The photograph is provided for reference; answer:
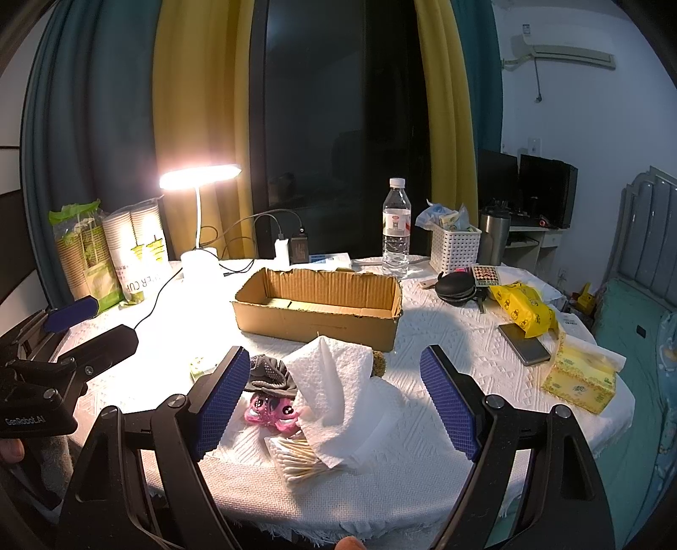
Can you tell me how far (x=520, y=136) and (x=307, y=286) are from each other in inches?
81.01

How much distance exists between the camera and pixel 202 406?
0.070 meters

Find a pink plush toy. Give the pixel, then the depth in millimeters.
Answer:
(273, 410), 247 millimeters

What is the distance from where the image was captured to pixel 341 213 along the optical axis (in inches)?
41.71

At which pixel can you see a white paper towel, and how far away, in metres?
(342,389), 0.236 metres

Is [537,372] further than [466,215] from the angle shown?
No

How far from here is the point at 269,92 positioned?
0.760 meters

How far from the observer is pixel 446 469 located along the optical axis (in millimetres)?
196

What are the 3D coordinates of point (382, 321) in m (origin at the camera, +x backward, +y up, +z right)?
(-0.339, -0.060, 0.063)

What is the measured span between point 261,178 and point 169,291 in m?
0.549

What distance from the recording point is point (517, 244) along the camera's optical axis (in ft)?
4.124

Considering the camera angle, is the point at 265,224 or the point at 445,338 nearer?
the point at 445,338

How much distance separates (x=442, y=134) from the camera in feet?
2.969

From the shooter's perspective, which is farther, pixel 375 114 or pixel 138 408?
pixel 375 114

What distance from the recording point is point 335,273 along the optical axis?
1.530 feet

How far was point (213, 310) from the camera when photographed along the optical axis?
0.474 metres

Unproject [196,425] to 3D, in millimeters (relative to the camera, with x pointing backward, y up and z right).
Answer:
(-64, -47, -44)

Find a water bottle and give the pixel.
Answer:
[396,228]

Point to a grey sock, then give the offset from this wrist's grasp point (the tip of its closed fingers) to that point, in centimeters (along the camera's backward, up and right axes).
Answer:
[268, 375], offset (-18.1, -9.0, -8.6)

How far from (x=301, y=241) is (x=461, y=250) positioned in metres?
0.373

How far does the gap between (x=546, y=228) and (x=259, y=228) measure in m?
1.616

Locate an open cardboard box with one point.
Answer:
(317, 306)
